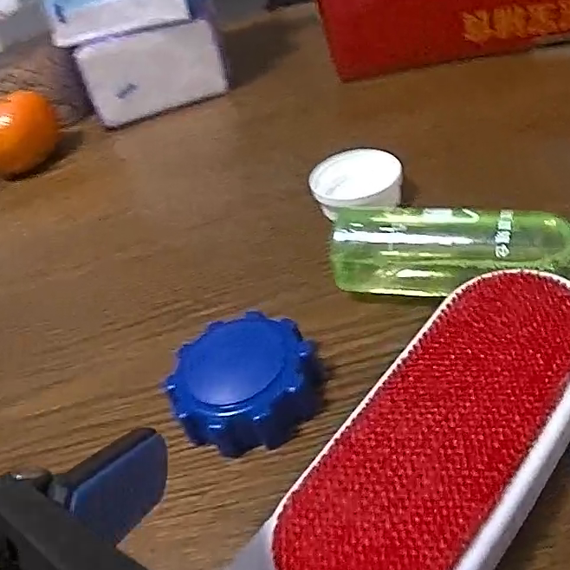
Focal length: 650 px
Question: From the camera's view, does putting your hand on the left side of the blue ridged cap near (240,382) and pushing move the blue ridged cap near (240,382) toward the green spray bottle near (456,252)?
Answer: yes

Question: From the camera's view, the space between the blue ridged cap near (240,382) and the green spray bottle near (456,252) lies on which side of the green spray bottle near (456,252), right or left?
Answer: left

